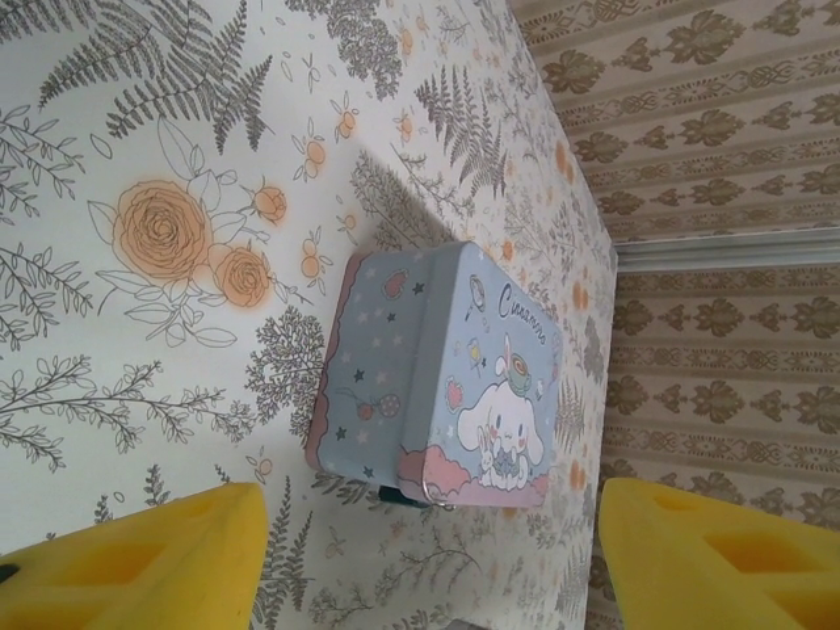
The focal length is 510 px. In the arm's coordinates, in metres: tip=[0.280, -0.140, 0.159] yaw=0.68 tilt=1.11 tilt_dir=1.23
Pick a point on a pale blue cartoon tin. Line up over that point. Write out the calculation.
Pale blue cartoon tin: pixel (446, 381)
Where the gripper would land: (58, 433)
Offset right in the image ≈ 0.128 m
Offset up in the image ≈ 0.009 m
Image right, in the arm's axes = (cos(yaw), sin(yaw)) = (cos(0.68), sin(0.68)) = (0.778, 0.629)
Image up, in the arm's axes = (-sin(yaw), cos(yaw)) = (-0.629, 0.778)
Move = offset right × image right + offset up × image up = 0.128 × (0.778, 0.629) + 0.009 × (-0.629, 0.778) = (0.094, 0.088) m
New position = tip + move = (0.280, -0.140) + (0.094, 0.088) = (0.374, -0.052) m
Length of the move = √(0.094² + 0.088²) = 0.129 m
Lined up before the move (within 0.02 m)? 0.129 ≥ 0.02, so no
